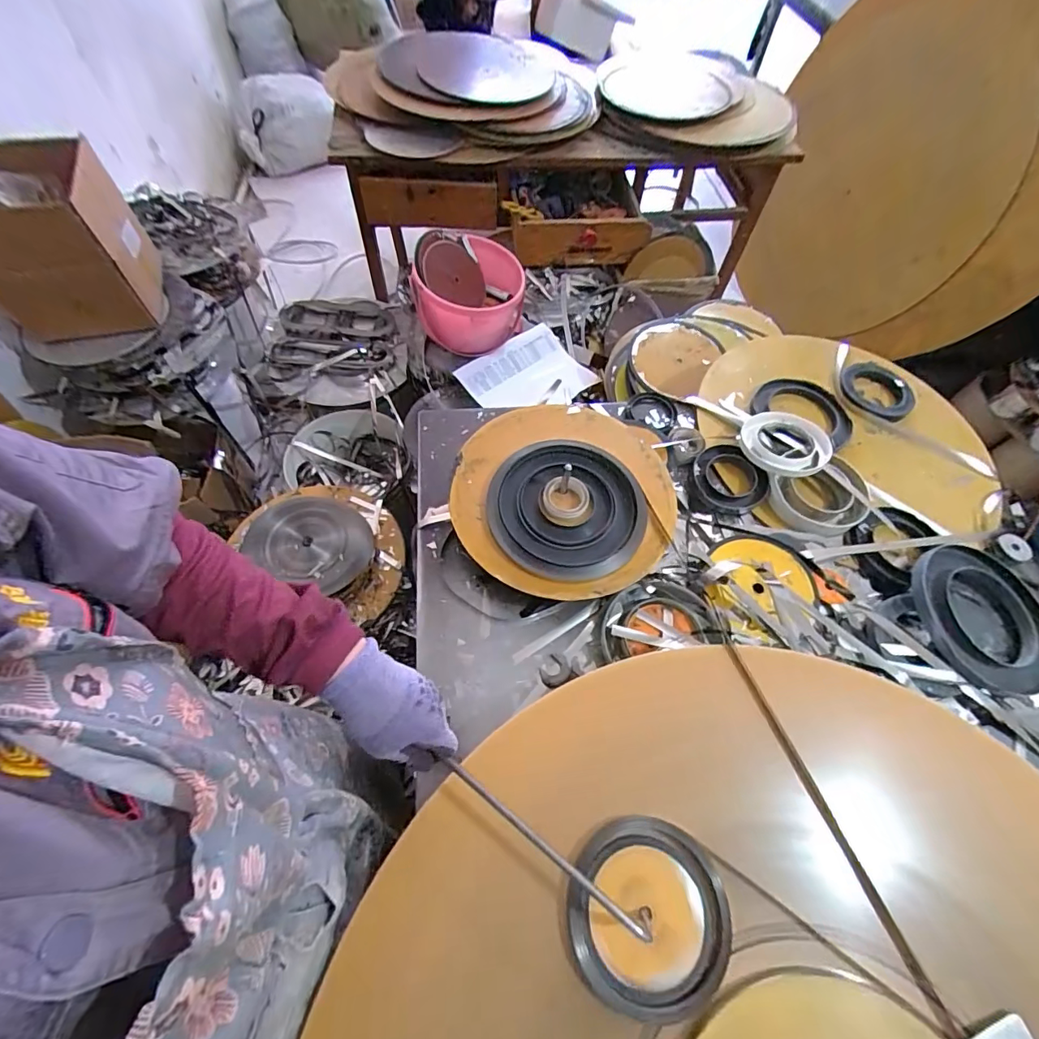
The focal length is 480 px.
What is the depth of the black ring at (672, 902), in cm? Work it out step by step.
Edges: (648, 816), (648, 1024)
Real size ≈ 18.0 cm
Apparent size = 1024 − 816 = 208 px
Depth = focal length × real size ÷ apparent size = 480 × 18.0 ÷ 208 = 41.5 cm
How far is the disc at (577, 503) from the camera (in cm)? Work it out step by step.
Edges: (449, 503), (678, 504)
Real size ≈ 30.2 cm
Apparent size = √((678 − 449)² + (504 − 503)²) = 229 px
Depth = focal length × real size ÷ apparent size = 480 × 30.2 ÷ 229 = 63.3 cm
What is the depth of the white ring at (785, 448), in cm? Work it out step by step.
Edges: (738, 434), (833, 454)
Real size ≈ 14.3 cm
Apparent size = √((833 − 738)² + (454 − 434)²) = 97 px
Depth = focal length × real size ÷ apparent size = 480 × 14.3 ÷ 97 = 70.8 cm
